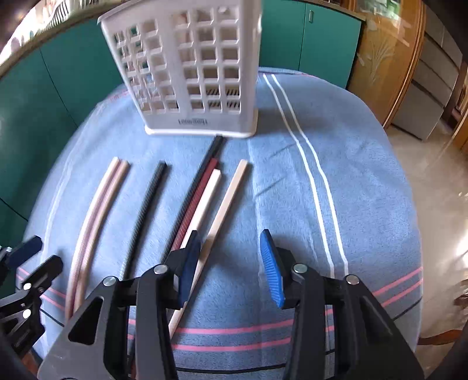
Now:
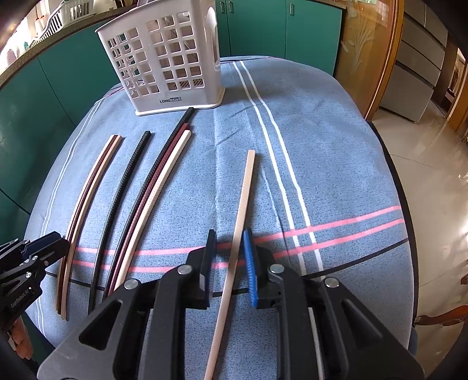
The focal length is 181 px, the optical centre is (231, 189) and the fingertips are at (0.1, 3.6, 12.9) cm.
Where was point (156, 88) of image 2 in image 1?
[175, 103]
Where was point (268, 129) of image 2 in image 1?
[316, 180]
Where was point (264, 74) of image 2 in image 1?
[303, 98]
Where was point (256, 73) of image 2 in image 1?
[293, 95]
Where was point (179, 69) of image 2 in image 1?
[209, 84]
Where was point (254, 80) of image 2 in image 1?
[292, 105]
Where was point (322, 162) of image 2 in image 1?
[366, 225]
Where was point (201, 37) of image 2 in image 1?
[248, 47]
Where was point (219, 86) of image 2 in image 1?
[254, 109]
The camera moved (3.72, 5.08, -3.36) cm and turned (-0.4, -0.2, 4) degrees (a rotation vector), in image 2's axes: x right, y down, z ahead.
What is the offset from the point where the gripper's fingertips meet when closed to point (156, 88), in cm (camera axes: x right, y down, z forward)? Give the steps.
In image 1: (175, 103)
Lens distortion: too large to triangulate
Estimated depth ≈ 19.7 cm
Right of the camera ≈ -10.0 cm
Down from the camera ≈ -13.5 cm
From the fingertips = (right, down, depth) - fingertips = (-10.0, -13.5, 19.7) - (0.1, 3.6, 12.9) = (-10.1, -17.1, 6.8) cm
Is that point where the fingertips would close? no
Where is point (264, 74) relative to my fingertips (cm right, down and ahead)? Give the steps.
In image 1: (303, 98)
Lens distortion: too large to triangulate
Estimated depth ≈ 25.2 cm
Right of the camera ≈ 5.4 cm
Down from the camera ≈ -19.2 cm
From the fingertips = (right, down, depth) - fingertips = (5.4, -19.2, 25.2) - (0.1, 3.6, 12.9) = (5.3, -22.8, 12.3) cm
Is that point where the fingertips would close? no
